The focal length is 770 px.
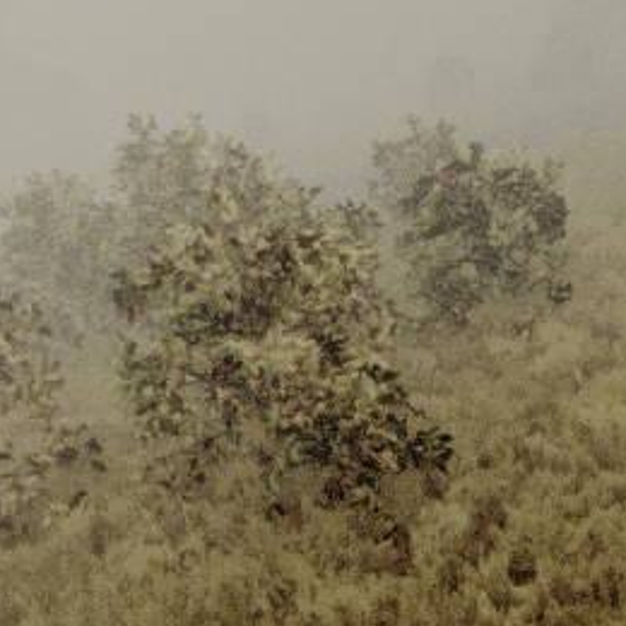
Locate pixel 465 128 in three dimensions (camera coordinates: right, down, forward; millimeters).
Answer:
(6438, -7654, 33316)

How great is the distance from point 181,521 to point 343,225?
4451 mm

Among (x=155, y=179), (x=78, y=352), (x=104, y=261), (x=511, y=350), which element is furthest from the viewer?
(x=78, y=352)

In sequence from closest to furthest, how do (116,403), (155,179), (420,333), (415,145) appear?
(116,403) < (420,333) < (155,179) < (415,145)

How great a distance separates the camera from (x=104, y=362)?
13.1 metres

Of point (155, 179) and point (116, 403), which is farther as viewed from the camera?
point (155, 179)

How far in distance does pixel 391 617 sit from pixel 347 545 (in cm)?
154

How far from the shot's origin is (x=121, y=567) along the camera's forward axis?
6.71 metres

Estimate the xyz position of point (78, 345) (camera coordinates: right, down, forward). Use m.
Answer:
(-4.03, 0.60, 13.10)

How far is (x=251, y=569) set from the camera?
612 centimetres

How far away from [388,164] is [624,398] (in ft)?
31.1

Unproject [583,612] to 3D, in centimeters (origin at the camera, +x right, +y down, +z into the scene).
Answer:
(179, 200, 500)

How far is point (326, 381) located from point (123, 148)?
847cm

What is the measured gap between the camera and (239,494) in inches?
287

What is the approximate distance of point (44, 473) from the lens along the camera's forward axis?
26.7ft

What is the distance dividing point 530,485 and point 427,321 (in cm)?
422

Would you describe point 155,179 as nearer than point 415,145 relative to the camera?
Yes

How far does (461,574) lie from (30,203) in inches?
406

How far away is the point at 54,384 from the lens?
29.9 ft

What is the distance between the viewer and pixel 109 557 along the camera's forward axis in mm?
6906

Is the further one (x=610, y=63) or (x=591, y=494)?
(x=610, y=63)

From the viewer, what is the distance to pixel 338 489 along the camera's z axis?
640cm
